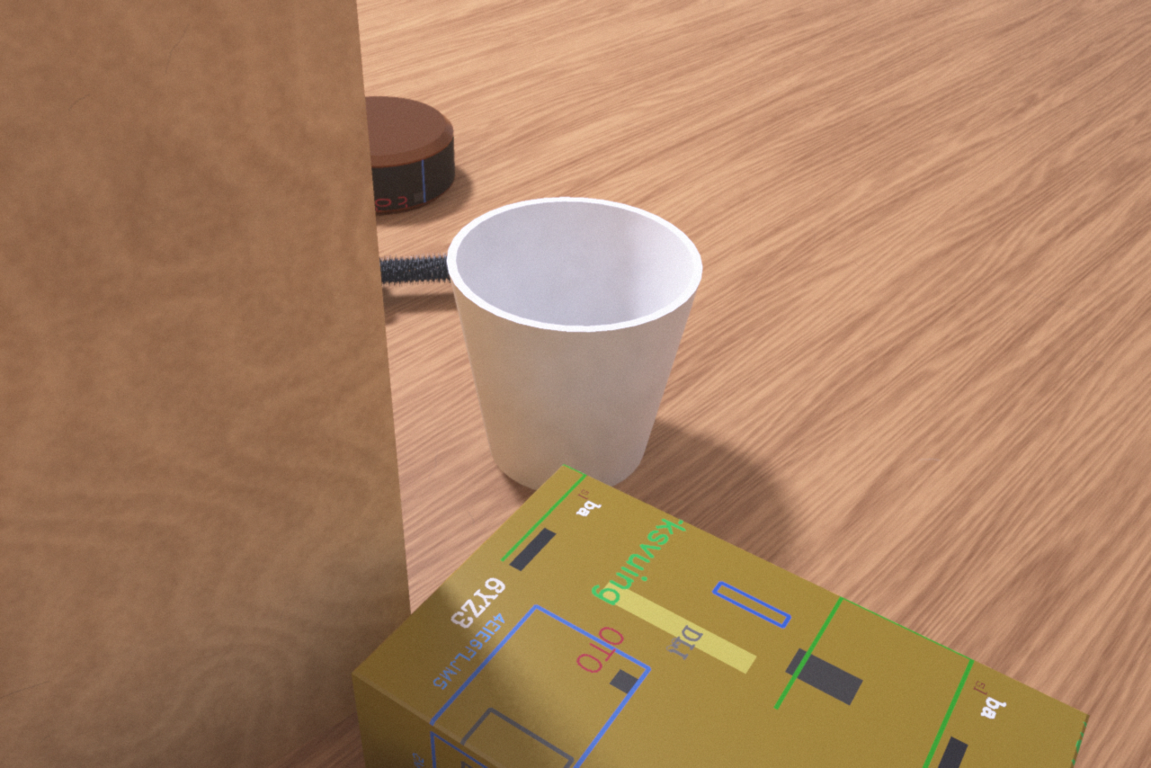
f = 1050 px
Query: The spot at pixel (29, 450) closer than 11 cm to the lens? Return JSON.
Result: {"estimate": false}
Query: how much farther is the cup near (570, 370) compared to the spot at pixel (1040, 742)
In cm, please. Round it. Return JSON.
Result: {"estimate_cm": 9}
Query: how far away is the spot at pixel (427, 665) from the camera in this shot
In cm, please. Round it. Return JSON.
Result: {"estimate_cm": 27}
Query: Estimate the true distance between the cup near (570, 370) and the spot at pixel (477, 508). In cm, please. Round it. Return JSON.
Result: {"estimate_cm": 8}
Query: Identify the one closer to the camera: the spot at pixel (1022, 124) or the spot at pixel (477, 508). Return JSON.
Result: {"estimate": "spot at pixel (477, 508)"}
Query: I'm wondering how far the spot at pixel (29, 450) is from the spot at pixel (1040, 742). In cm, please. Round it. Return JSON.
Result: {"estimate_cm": 24}
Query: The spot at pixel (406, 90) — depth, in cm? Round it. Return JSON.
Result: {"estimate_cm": 70}
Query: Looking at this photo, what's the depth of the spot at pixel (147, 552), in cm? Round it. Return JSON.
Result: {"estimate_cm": 24}
